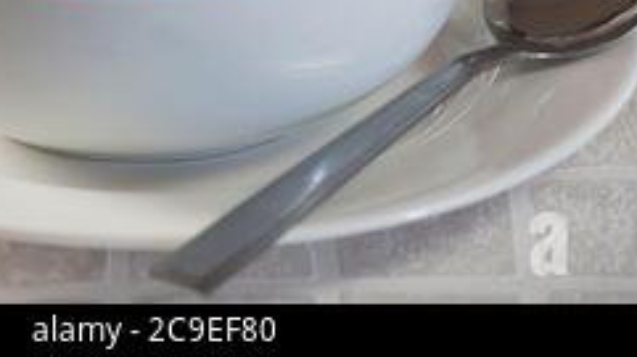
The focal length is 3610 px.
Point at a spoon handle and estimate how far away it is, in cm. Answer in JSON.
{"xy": [310, 181], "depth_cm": 65.0}
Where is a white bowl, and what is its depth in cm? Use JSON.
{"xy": [151, 27], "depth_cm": 64.4}
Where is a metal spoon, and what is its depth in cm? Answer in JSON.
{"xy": [527, 22], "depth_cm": 70.9}
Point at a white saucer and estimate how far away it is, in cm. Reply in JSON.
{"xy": [70, 199], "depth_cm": 65.1}
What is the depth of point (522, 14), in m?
0.713
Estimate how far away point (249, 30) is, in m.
0.648
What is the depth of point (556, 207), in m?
0.686
